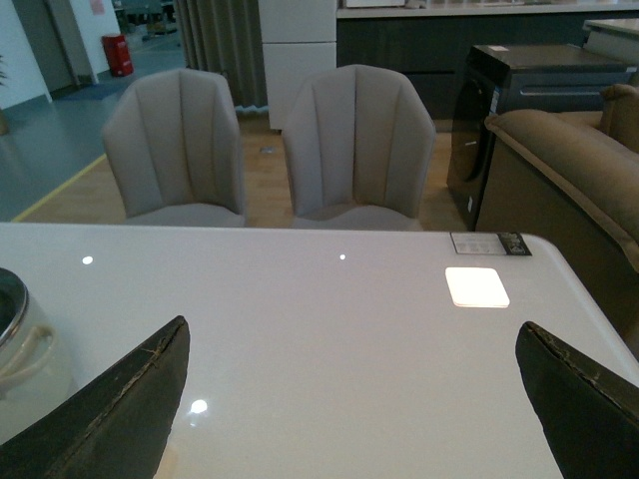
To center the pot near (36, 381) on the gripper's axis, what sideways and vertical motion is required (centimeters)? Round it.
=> It's 28cm left and 24cm down.
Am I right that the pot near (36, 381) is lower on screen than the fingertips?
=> Yes.
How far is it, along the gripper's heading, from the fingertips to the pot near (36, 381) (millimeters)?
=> Around 186mm to go.
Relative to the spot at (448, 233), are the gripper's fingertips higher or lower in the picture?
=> In the picture, the gripper's fingertips appear lower than the spot at (448, 233).
